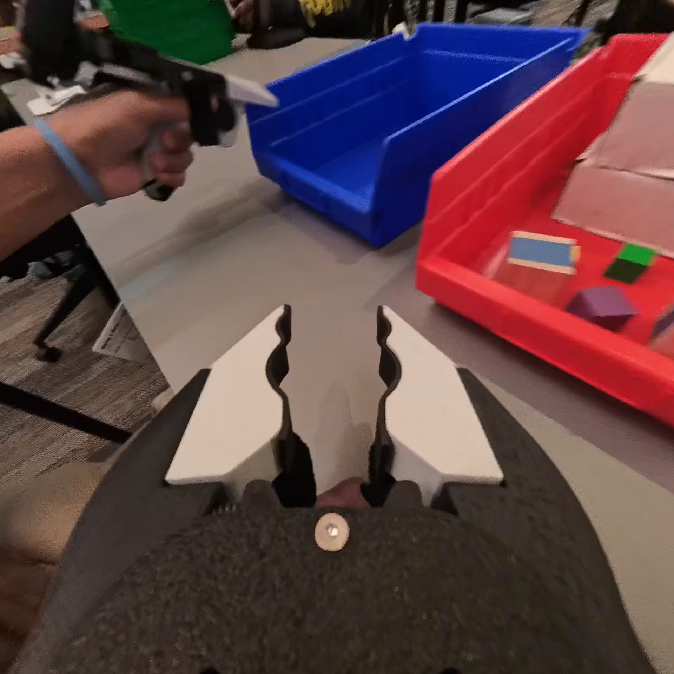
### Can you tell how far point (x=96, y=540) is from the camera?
2.0 in

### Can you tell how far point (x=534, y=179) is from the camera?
10.6 in

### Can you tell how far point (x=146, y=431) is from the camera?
2.8 in

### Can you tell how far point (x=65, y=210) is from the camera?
10.4 in

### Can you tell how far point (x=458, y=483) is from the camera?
2.4 in

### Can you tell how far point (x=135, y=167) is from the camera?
10.8 in

